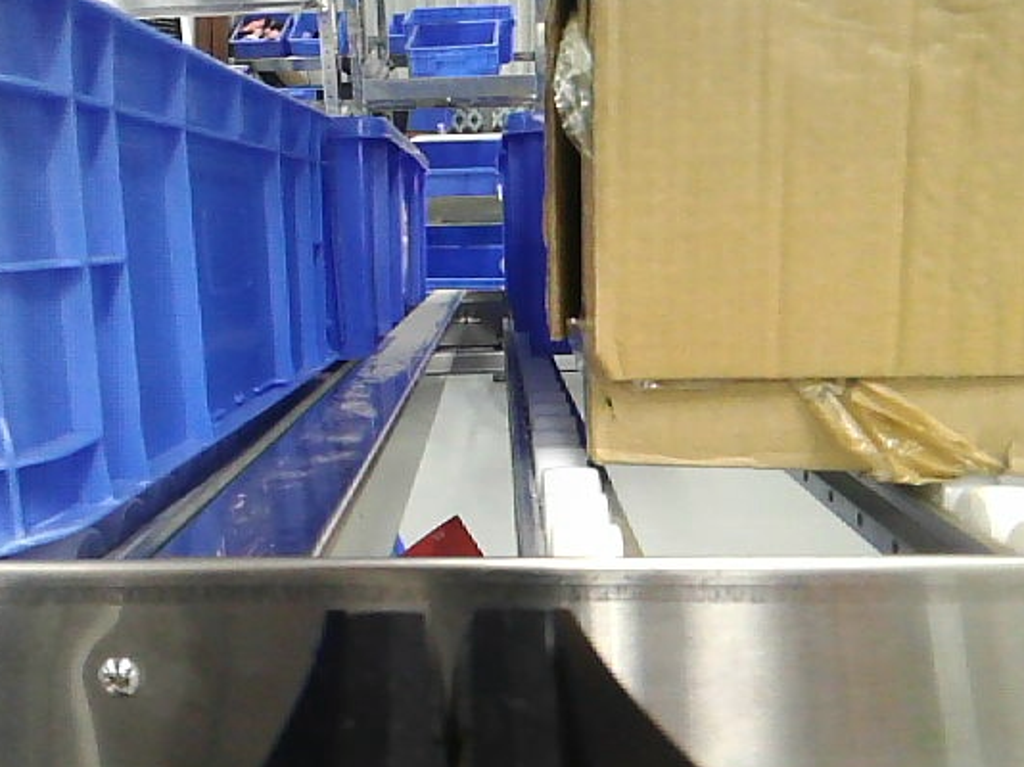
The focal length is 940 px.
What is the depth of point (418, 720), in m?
0.090
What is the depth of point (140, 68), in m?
0.327
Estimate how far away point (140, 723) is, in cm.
21.9
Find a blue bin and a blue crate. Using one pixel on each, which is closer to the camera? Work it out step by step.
Blue bin: at (376, 169), depth ~ 73.5 cm
Blue crate: at (98, 294), depth ~ 30.6 cm
Comparison: 30.6 < 73.5
Answer: blue crate
